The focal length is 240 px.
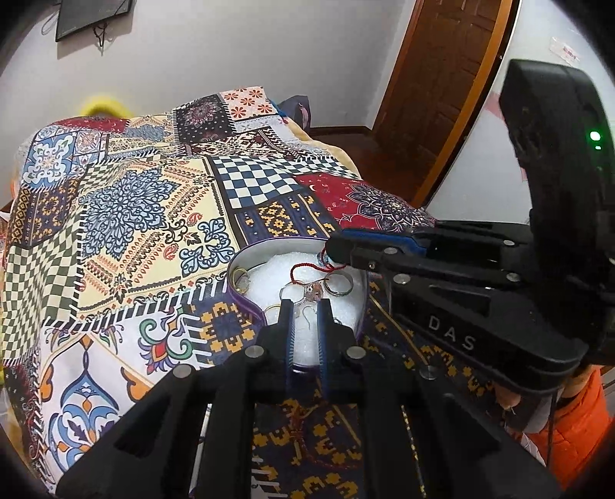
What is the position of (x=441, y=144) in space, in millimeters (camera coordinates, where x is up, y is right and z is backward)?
(754, 966, -1398)

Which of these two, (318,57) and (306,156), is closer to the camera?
(306,156)

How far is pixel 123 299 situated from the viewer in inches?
5.70

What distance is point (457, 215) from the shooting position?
1.001 metres

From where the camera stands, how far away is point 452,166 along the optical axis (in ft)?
3.086

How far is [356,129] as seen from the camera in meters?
1.928

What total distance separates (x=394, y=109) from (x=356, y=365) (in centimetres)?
207.3

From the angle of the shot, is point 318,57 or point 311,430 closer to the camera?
point 311,430

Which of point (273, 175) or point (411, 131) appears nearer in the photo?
point (273, 175)

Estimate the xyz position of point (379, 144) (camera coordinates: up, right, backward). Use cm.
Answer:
(93.0, 63.6, -191.2)

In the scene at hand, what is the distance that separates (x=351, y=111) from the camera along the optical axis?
1731 mm

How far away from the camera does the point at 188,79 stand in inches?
34.31

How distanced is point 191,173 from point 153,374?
216 millimetres

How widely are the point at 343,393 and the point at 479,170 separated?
1150 mm

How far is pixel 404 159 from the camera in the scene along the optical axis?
1.741 meters

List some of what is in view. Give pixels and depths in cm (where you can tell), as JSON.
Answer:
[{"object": "dark wooden door", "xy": [434, 100], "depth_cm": 129.3}, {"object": "red cord bracelet", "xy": [303, 264]}, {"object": "heart-shaped tin", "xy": [240, 264], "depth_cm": 16.4}]

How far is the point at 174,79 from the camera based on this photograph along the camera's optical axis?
2.695ft
